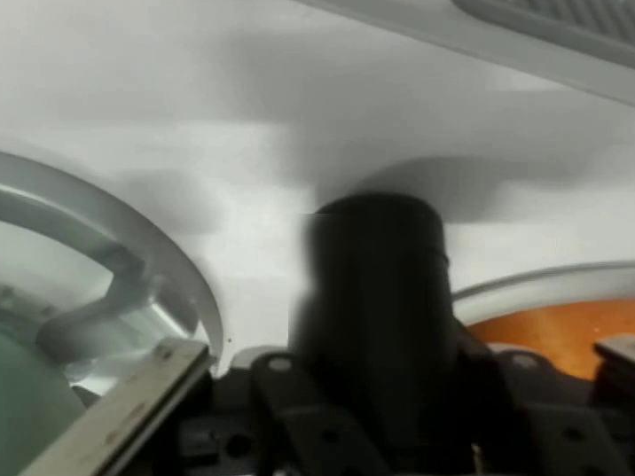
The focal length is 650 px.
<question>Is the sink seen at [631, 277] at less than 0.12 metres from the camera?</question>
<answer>no</answer>
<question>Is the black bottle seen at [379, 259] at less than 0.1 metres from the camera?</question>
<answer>no</answer>
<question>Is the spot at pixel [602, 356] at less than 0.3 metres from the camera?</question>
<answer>yes</answer>
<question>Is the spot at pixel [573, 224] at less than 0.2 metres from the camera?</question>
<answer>yes</answer>
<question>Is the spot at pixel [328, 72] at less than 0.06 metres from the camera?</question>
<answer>no</answer>
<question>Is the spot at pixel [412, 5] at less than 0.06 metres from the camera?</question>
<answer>no</answer>
